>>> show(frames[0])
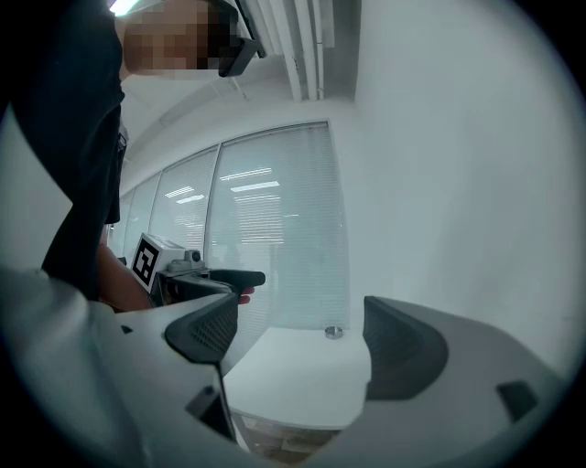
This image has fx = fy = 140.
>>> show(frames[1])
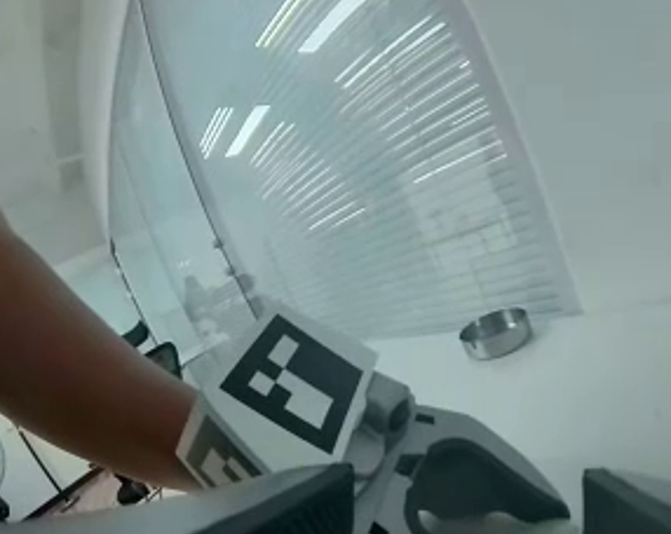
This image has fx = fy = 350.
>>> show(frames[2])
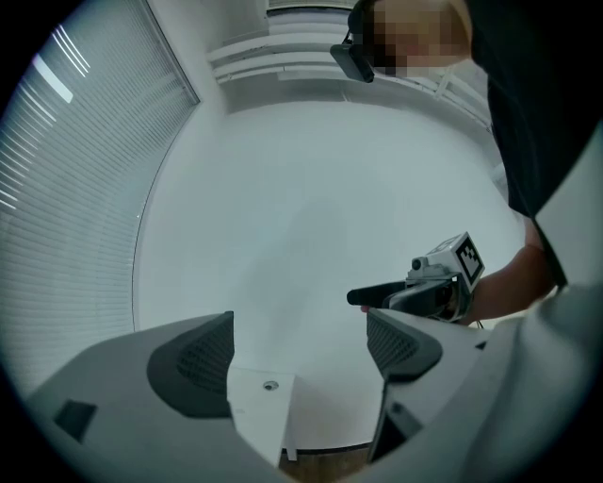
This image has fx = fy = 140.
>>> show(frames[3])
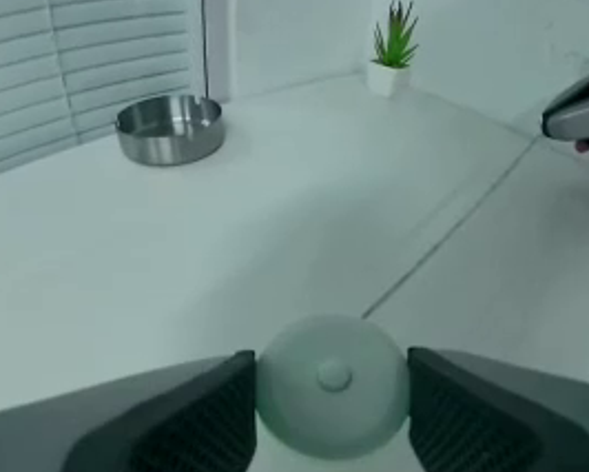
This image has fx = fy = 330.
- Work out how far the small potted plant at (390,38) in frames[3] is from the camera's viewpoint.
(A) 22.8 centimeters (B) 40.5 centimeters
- B
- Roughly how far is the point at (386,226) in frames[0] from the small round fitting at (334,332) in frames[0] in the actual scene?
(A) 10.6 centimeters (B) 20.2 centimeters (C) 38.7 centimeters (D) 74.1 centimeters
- D
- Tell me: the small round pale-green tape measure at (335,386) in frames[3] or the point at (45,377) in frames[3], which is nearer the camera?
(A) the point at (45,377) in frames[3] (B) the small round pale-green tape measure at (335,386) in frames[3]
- B
